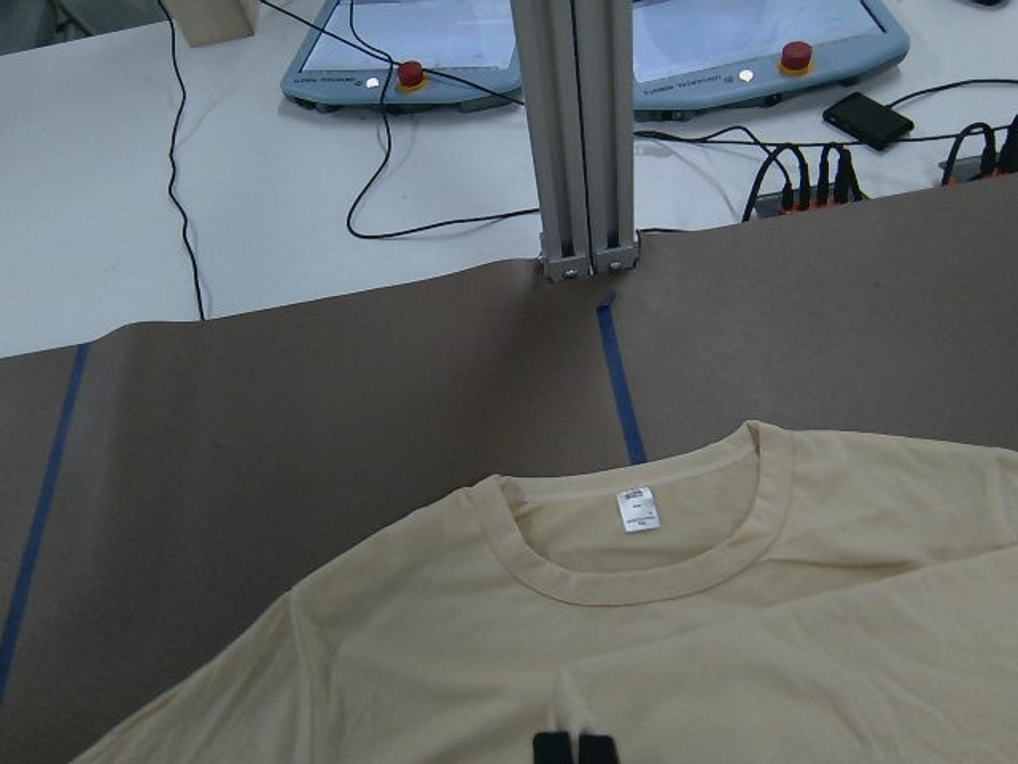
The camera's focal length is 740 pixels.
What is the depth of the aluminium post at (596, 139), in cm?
44.1
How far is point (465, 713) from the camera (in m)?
0.39
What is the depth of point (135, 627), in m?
0.44
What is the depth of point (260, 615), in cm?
43.4
